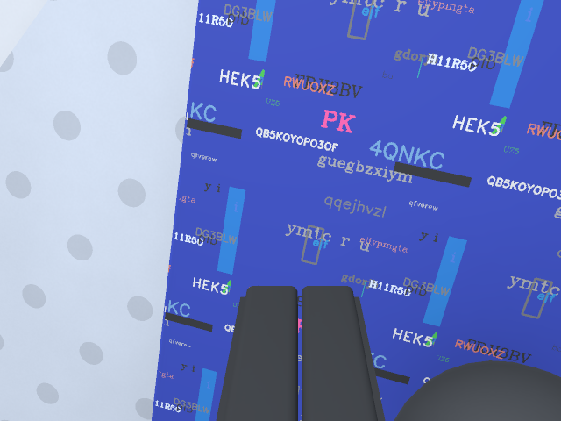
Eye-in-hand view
- What distance is the book at 423,189 from the camera at?
- 11.7 cm
- What depth would a depth sensor at the camera report for the spot at pixel 102,418?
- 18.0 cm
- how far apart the spot at pixel 138,395 and the book at 423,189
- 12.8 cm
- Need to know how much deeper the spot at pixel 196,335 is than the spot at pixel 478,260.
- 2.3 cm
- What's the z-distance of the spot at pixel 20,214 from the camera?
- 16.2 cm
- If I drew a straight line from the spot at pixel 467,174 to the spot at pixel 478,260, how long would it be?
- 2.2 cm
- Depth-wise, which is further back, the spot at pixel 138,395 or the spot at pixel 443,41?
- The spot at pixel 138,395
- Can you tell how far the spot at pixel 467,174 is from the camera?
- 11.4 cm
